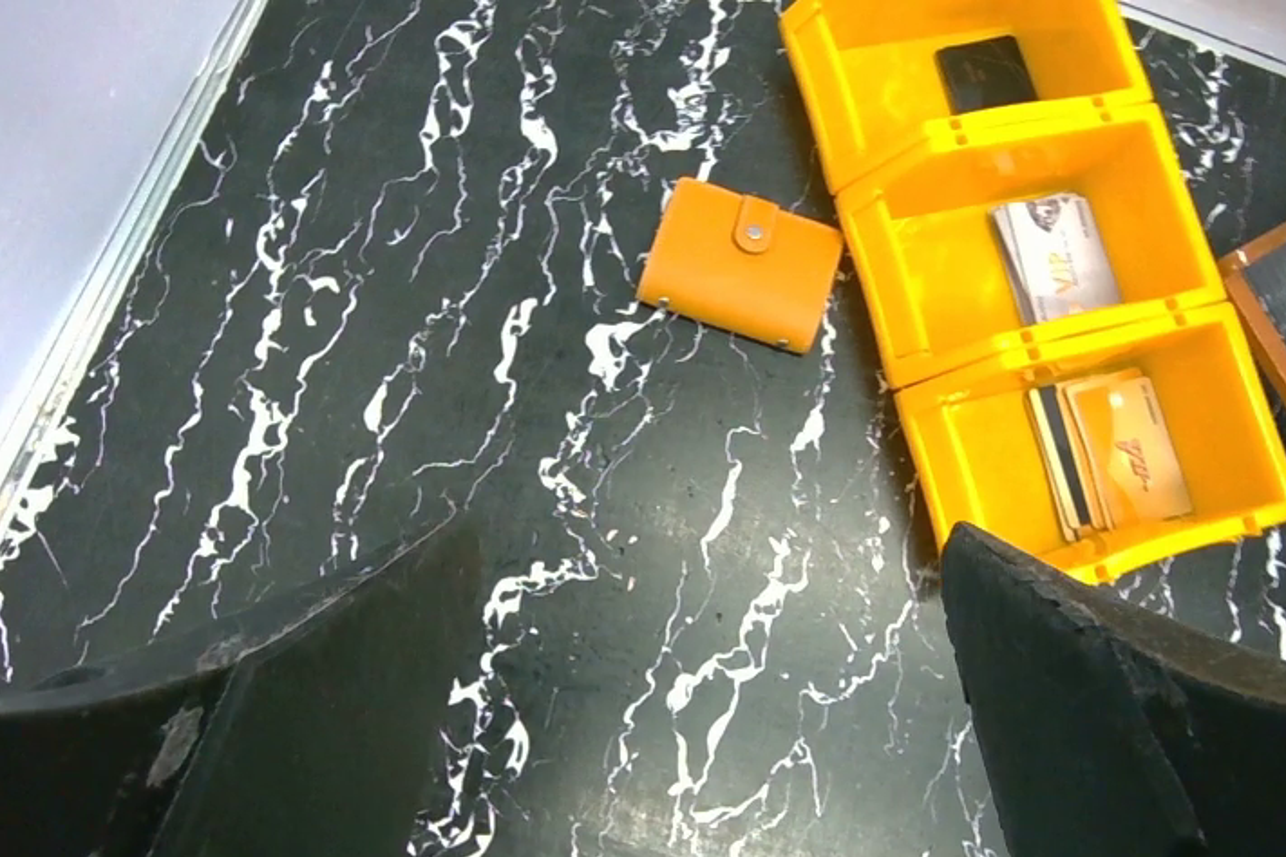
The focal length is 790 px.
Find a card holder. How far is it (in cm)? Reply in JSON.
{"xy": [744, 257], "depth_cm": 44.7}
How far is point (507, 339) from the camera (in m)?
0.442
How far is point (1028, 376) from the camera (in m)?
0.444
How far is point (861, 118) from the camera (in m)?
0.493
